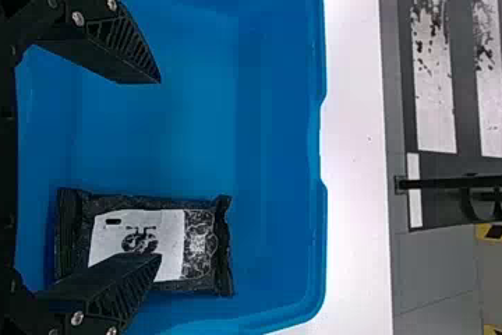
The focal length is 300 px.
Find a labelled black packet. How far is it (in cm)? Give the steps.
Pixel: (109, 225)
Endpoints: (54, 238), (228, 245)
Size in the image = sqrt((228 - 54)^2 + (245 - 238)^2) = 174 px
Real size: about 13.2 cm
Distance = focal length * real size / size in the image = 300 * 13.2 / 174 = 22.8 cm
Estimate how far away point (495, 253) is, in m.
1.814
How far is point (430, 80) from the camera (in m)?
1.820
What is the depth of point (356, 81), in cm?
41.6
